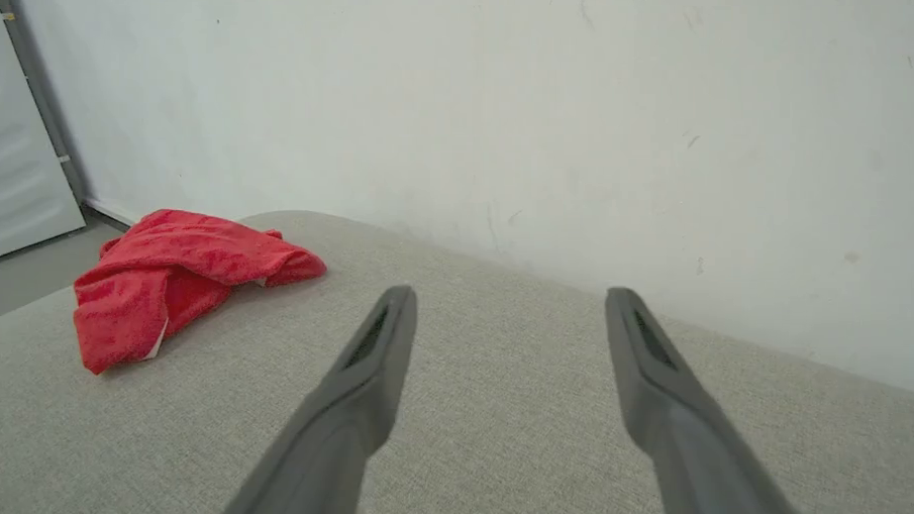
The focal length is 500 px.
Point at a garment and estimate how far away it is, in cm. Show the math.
Position in the image: (172, 268)
Endpoints: (75, 322), (262, 231)
Size in pixels = √((262 − 75)² + (322 − 231)²) = 208 px
Actual size ≈ 15.5 cm
Distance from the camera = focal length × actual size ÷ size in pixels = 500 × 15.5 ÷ 208 = 37.3 cm
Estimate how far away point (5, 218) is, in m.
1.282
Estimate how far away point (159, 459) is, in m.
0.276
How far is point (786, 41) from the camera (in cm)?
39.7
